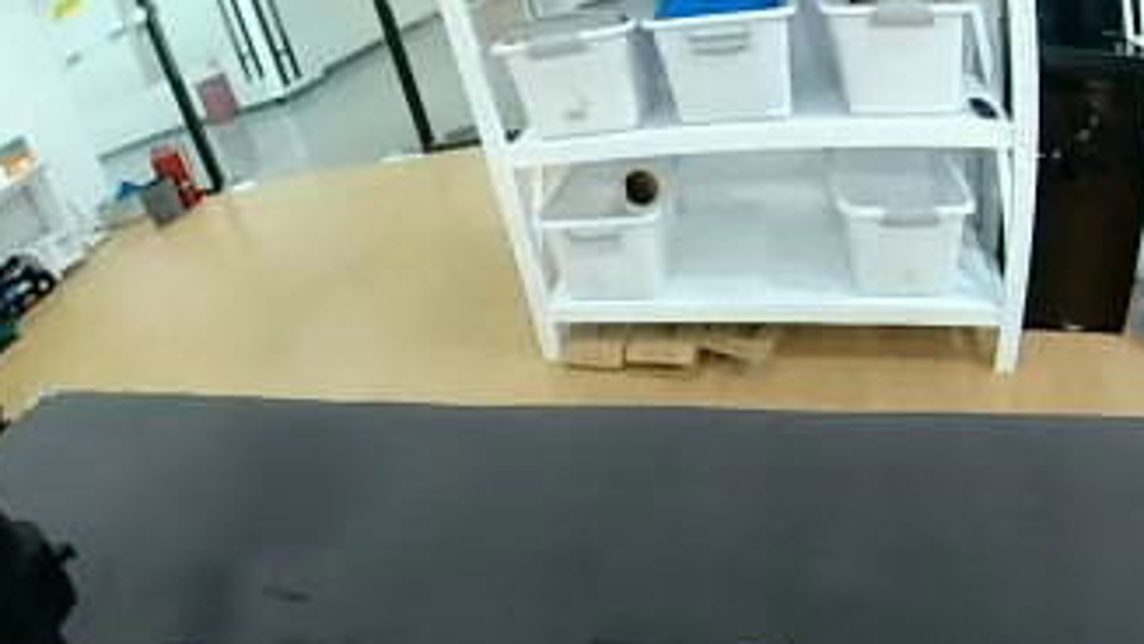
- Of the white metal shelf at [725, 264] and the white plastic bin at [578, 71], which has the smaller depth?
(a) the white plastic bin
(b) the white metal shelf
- (a) the white plastic bin
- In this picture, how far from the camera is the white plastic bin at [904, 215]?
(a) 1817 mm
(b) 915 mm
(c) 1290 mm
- (c) 1290 mm
